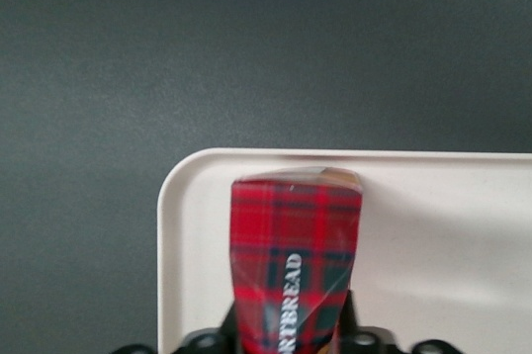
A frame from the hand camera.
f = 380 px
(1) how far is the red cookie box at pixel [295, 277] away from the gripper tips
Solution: The straight-line distance between the gripper tips and the red cookie box at pixel [295, 277] is 5.3 centimetres.
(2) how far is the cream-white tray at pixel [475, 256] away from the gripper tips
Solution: The straight-line distance between the gripper tips and the cream-white tray at pixel [475, 256] is 11.8 centimetres.
